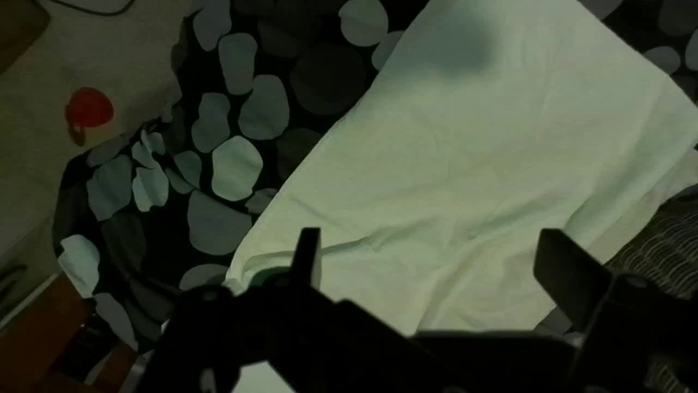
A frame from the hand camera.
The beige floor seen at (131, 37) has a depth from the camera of 44.0 inches.
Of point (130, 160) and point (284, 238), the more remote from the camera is point (130, 160).
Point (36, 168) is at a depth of 54.3 inches.
